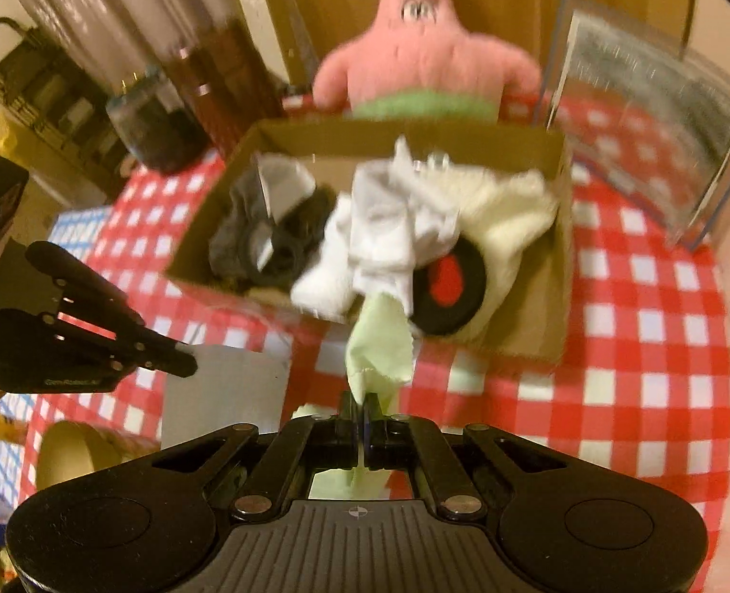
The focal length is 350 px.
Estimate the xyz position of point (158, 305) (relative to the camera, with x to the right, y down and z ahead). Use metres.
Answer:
(-0.243, 0.008, 0.371)

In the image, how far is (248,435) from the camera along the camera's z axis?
8.0cm

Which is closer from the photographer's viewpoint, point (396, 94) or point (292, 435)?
point (292, 435)

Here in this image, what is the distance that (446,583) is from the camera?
0.04m

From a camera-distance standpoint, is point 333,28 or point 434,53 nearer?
point 434,53

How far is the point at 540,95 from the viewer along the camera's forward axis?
0.30 metres

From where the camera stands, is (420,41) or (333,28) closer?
(420,41)

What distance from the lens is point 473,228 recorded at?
24.9 cm

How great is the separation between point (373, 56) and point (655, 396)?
0.39m

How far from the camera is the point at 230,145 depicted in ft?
1.35

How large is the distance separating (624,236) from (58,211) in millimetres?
2146

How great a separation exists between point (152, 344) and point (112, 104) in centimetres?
41.7

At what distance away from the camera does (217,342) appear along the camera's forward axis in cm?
33.1

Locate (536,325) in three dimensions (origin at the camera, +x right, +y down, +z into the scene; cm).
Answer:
(13.3, 2.1, 25.4)

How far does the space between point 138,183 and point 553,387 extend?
0.65 metres

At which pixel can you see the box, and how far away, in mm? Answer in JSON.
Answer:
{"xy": [562, 253], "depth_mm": 226}

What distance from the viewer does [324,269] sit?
301 mm

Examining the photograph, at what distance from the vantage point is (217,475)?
6.2cm

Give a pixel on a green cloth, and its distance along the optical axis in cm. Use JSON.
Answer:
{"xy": [380, 341], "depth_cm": 15.5}
